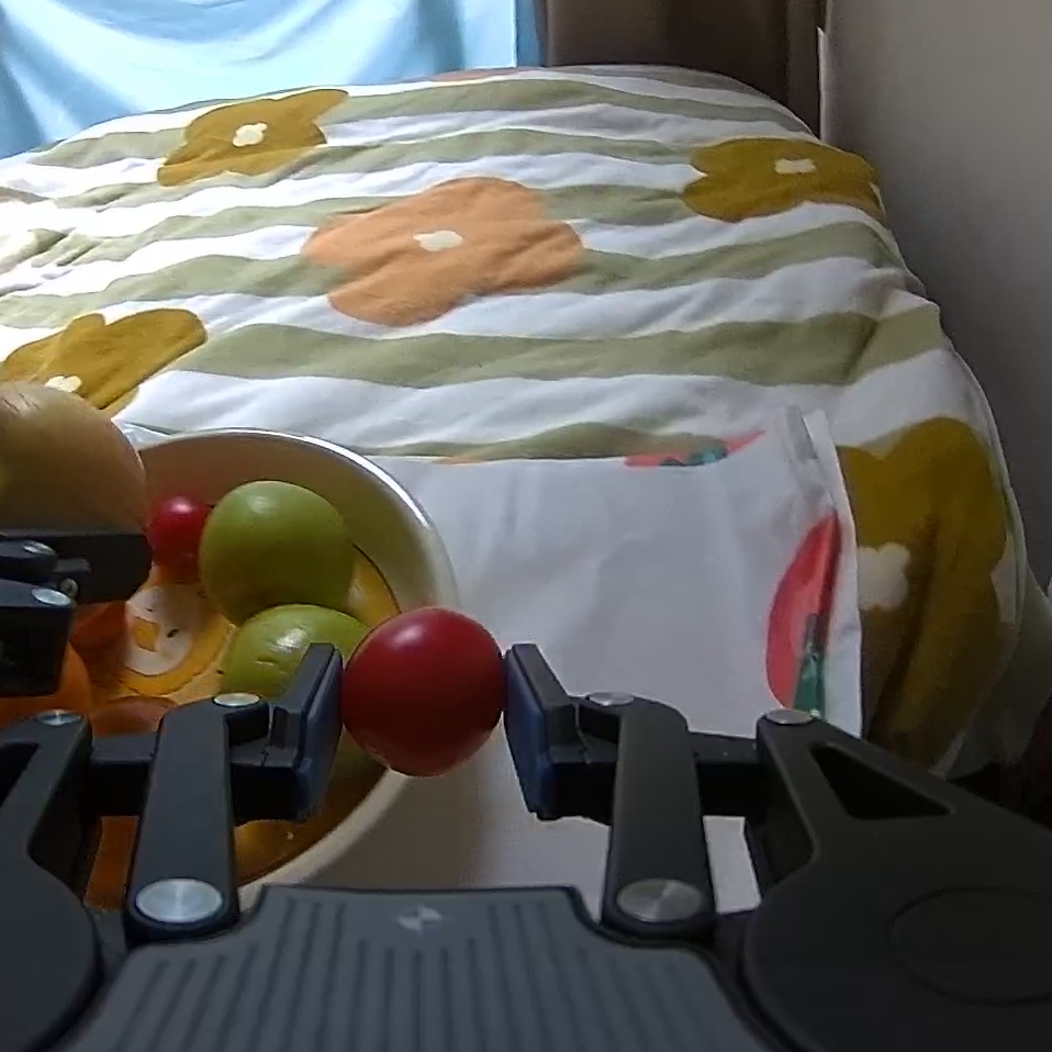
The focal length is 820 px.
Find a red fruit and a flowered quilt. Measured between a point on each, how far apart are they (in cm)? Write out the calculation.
Red fruit: pixel (423, 691), depth ≈ 13.2 cm
Flowered quilt: pixel (406, 257), depth ≈ 81.3 cm
Difference in the image plane ≈ 25.5 cm
Depth difference = 81.3 - 13.2 = 68.1 cm
Distance = sqrt(difference in the image plane^2 + depth difference^2) = sqrt(25.5^2 + 68.1^2) = 72.7 cm
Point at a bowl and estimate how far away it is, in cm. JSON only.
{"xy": [406, 510], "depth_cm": 27.9}
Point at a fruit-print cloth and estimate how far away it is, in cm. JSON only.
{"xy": [626, 554], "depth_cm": 29.6}
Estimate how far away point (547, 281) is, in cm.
75.8
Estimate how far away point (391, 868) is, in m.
0.23
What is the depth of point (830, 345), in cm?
60.5
